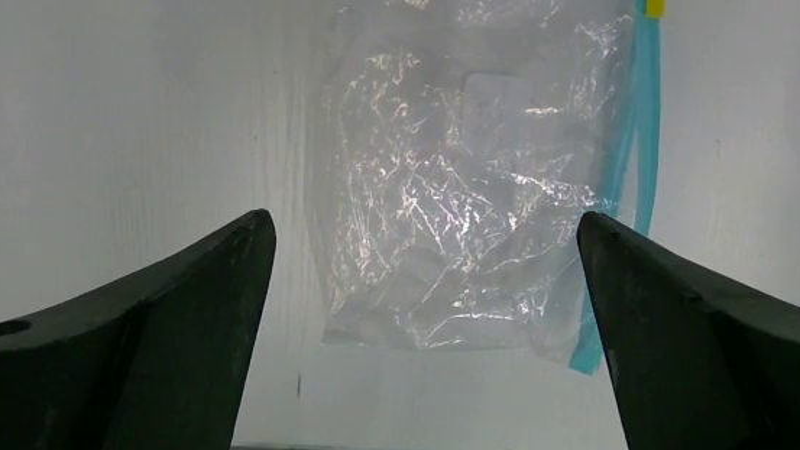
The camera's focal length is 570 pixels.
How far is the light-blue zipper beyond where the jaws currently end, along the gripper axis?
5.9 inches
Do I correct left or right to get aligned with the light-blue zipper?
right
